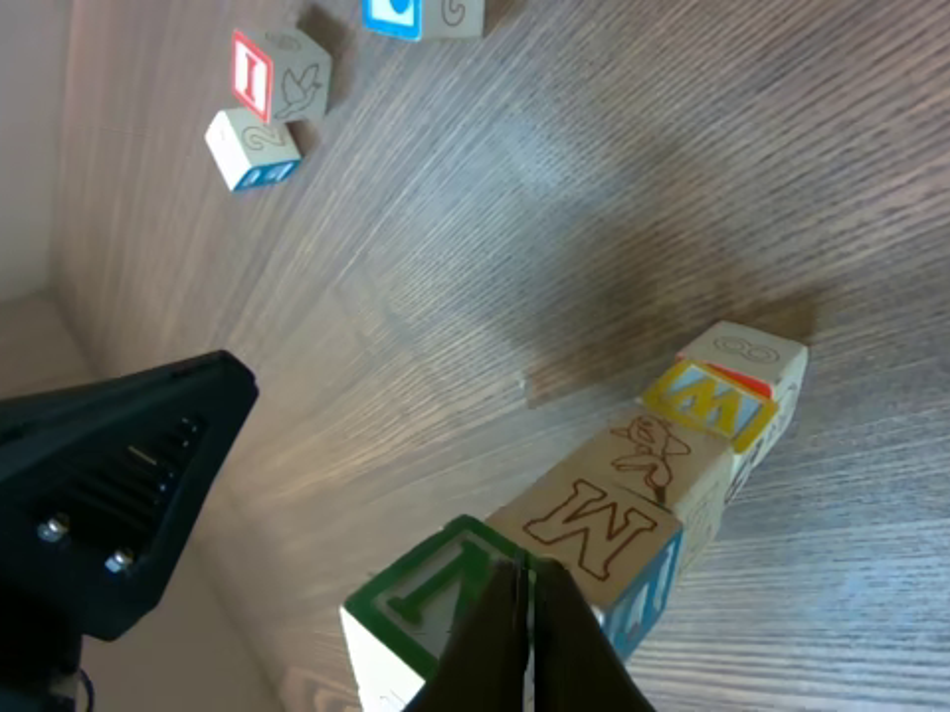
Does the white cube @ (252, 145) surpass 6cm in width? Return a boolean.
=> False
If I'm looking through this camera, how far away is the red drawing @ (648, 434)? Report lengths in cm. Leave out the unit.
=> 15.5
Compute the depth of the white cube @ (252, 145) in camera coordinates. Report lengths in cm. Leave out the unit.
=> 31.1
